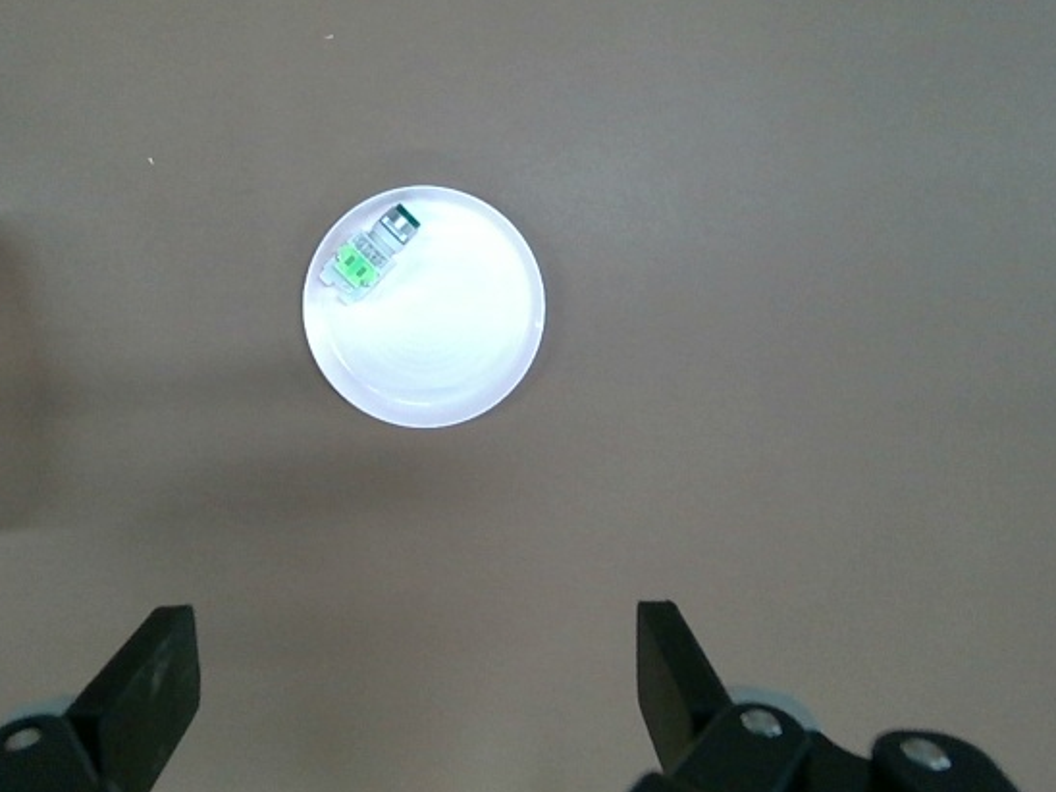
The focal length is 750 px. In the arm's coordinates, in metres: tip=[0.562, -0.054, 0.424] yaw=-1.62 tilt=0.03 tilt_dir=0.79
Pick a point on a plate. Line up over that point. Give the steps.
Plate: pixel (430, 351)
Spot straight below the gripper: (460, 370)
Offset right in the picture ≈ -0.024 m
Offset up in the picture ≈ 0.016 m
Picture right, in the arm's axes = (cos(yaw), sin(yaw)) = (cos(-1.62), sin(-1.62)) = (-0.049, -0.999)
Picture up, in the arm's axes = (-sin(yaw), cos(yaw)) = (0.999, -0.049)
Move = offset right × picture right + offset up × picture up = -0.024 × (-0.049, -0.999) + 0.016 × (0.999, -0.049) = (0.017, 0.023) m
Target = tip + move = (0.562, -0.054) + (0.017, 0.023) = (0.579, -0.031) m
Length of the move = √(0.017² + 0.023²) = 0.029 m
Lined up before the move (within 0.02 m)? 0.029 ≥ 0.02, so no
